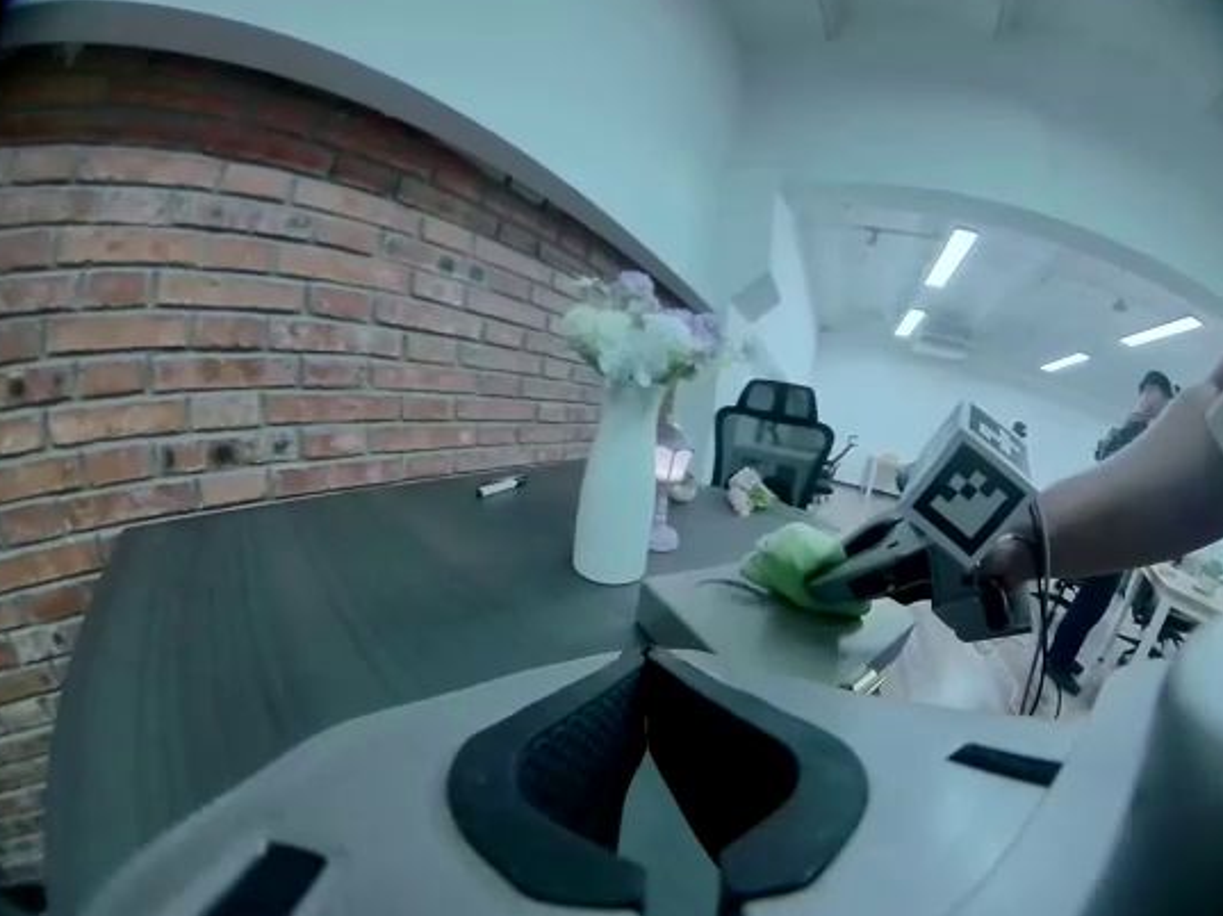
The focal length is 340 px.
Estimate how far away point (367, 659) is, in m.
0.216
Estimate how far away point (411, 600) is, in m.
0.300
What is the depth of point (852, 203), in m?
1.240
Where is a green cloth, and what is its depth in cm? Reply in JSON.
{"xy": [791, 552], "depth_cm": 28.5}
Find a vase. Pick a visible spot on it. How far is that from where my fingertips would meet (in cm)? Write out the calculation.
Where the fingertips would meet: pixel (655, 639), depth ~ 11.0 cm
Vase: pixel (618, 484), depth ~ 37.5 cm
Forward = object depth - fingertip depth = 37.5 - 11.0 = 26.5 cm
Right of the fingertips ~ -2.3 cm
Down from the fingertips ~ -5.0 cm
Distance = sqrt(forward**2 + right**2 + down**2) = sqrt(26.5**2 + (-2.3)**2 + (-5.0)**2) = 27.1 cm
